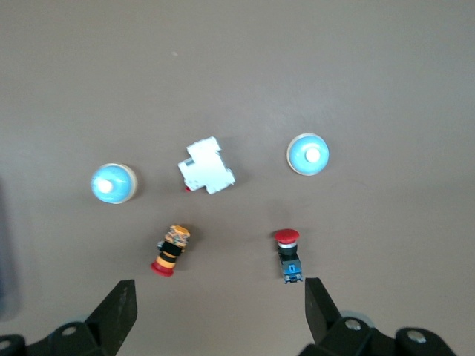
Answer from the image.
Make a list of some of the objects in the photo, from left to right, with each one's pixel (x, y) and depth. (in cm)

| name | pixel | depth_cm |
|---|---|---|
| blue round knob | [112, 183] | 42.5 |
| orange black toy | [175, 242] | 44.7 |
| blue round knob | [307, 154] | 42.3 |

